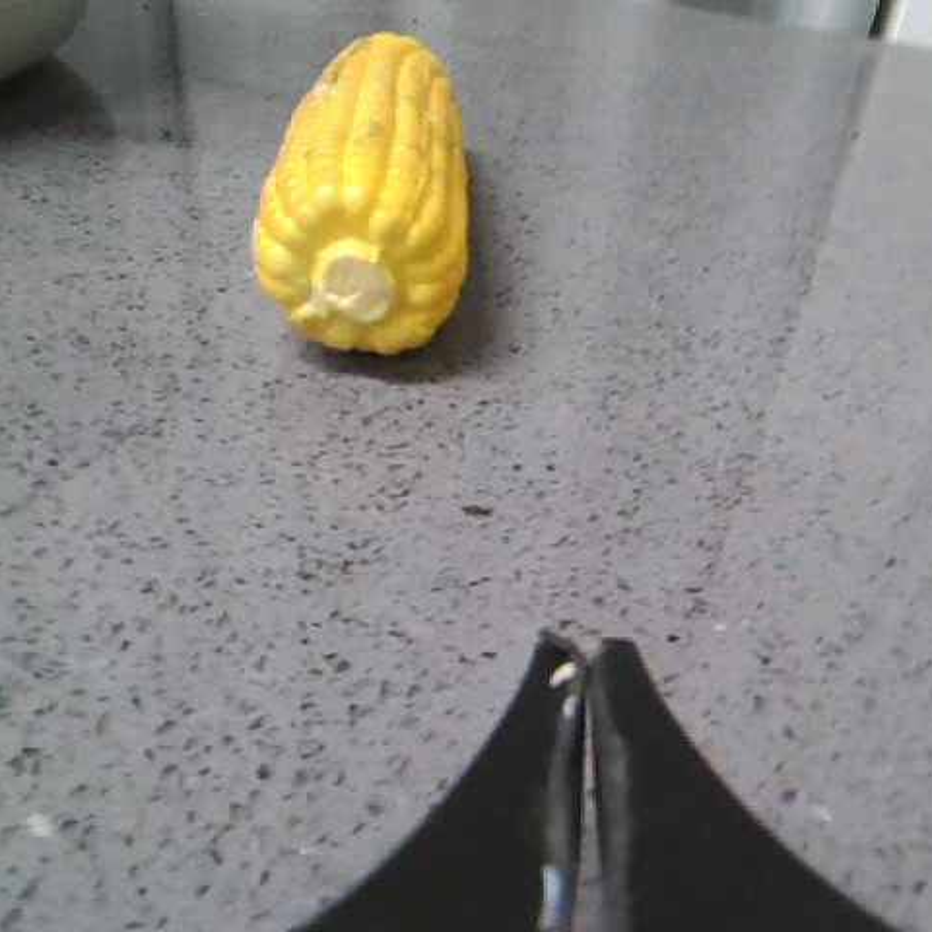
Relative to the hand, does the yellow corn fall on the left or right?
left
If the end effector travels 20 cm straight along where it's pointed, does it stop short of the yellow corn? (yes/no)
no
